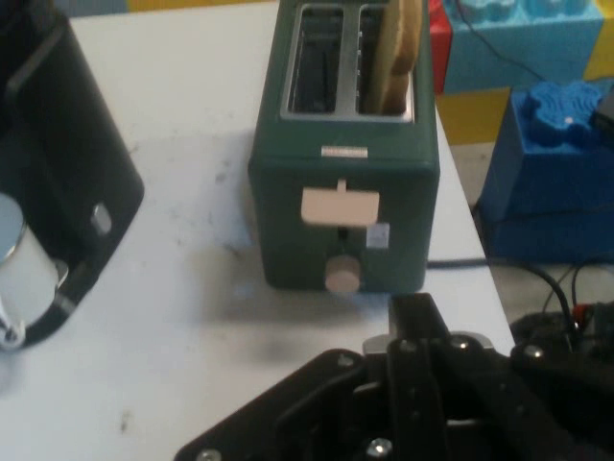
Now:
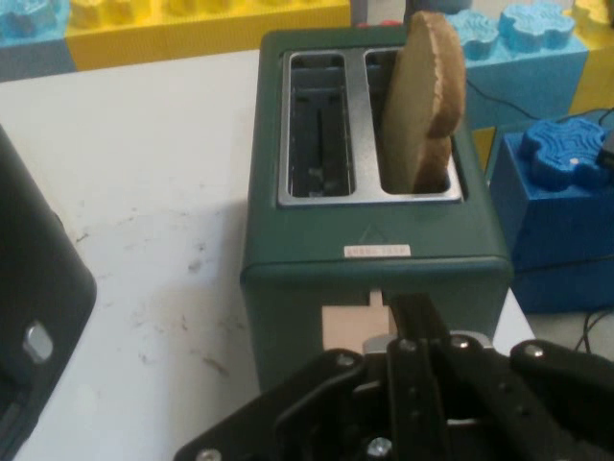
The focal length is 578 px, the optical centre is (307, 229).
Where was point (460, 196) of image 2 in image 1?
[412, 119]
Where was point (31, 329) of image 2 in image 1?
[97, 208]
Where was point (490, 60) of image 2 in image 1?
[509, 23]
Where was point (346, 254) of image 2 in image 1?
[323, 153]
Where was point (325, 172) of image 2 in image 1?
[328, 106]
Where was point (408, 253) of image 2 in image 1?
[366, 155]
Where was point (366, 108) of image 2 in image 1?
[355, 51]
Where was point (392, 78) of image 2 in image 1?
[380, 30]
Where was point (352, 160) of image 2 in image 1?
[338, 90]
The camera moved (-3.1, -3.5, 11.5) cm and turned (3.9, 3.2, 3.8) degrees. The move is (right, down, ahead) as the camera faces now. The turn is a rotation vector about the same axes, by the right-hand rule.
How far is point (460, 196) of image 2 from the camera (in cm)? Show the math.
Same point in image 1: (412, 119)
Lens distortion: small
Without the rotation = (412, 119) rotated by (-3.9, -3.2, -3.8) degrees = (372, 155)
Parallax in x = 372 - 460 = -88 px
Pixels from centre = 372 - 307 = 65 px
Depth = (focal length × move right - pixels from centre × move ahead) / parallax = (578 × (-3.1) - 65 × 11.5) / (-88) = (-1791.8 - 747.5) / (-88) = -2539.3 / (-88) = 28.9 cm
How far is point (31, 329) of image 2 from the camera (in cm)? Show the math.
Same point in image 1: (97, 208)
Lens distortion: small
Without the rotation = (97, 208) rotated by (-3.9, -3.2, -3.8) degrees = (60, 263)
Parallax in y = 263 - 329 = -66 px
Pixels from centre = 263 - 229 = 34 px
Depth = (focal length × move down - pixels from centre × move ahead) / parallax = (578 × (-3.5) - 34 × 11.5) / (-66) = (-2023 - 391) / (-66) = -2414 / (-66) = 36.6 cm
